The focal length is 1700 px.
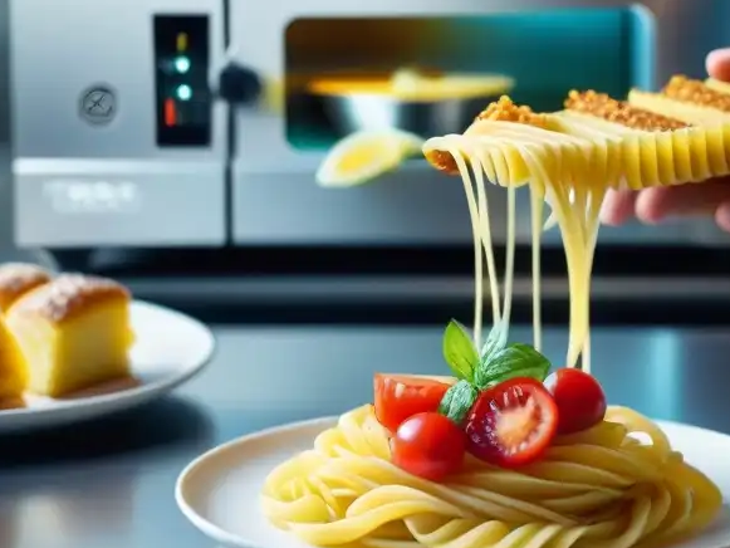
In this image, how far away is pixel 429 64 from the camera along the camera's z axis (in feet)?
6.48

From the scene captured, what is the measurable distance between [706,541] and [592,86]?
1.16m

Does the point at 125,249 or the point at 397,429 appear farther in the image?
the point at 125,249

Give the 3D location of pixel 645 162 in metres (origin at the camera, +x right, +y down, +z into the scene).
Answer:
(0.17, -0.07, 1.00)

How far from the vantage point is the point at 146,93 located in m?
1.98

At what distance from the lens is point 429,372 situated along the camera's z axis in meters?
1.36

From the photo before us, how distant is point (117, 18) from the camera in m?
1.97

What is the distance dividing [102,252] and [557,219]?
111 cm

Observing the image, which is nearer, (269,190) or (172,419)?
(172,419)

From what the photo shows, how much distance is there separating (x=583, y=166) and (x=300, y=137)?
40.4 inches

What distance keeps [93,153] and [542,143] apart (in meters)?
1.09

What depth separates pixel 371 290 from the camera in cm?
193

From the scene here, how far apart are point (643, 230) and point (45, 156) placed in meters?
0.70

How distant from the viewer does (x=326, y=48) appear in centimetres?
199

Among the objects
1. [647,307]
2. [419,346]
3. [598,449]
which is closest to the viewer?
[598,449]

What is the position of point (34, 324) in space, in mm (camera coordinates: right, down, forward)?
(-231, 35, 1211)

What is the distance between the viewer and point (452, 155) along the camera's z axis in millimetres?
1001

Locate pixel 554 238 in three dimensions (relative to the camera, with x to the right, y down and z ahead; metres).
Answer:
(0.22, -0.04, 1.93)

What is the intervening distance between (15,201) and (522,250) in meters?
0.59

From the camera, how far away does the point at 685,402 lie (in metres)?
1.29

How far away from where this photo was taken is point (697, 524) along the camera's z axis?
897 millimetres

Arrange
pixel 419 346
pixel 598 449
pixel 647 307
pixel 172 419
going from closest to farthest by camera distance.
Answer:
pixel 598 449
pixel 172 419
pixel 419 346
pixel 647 307
